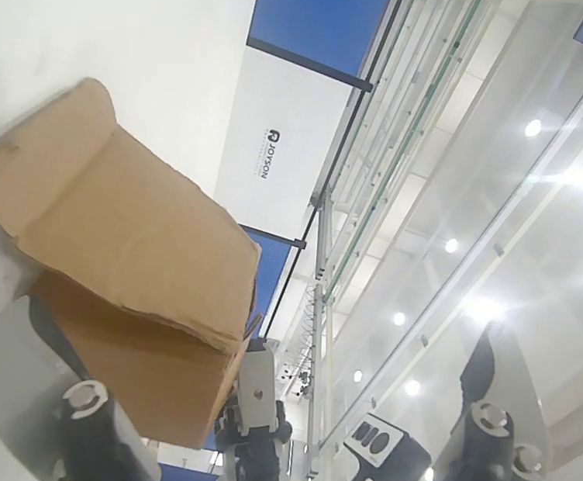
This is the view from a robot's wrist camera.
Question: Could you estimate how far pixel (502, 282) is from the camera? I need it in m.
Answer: about 4.61 m

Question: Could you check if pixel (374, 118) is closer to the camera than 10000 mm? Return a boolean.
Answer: true

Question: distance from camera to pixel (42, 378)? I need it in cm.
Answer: about 8 cm

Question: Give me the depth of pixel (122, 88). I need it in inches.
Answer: about 7 in

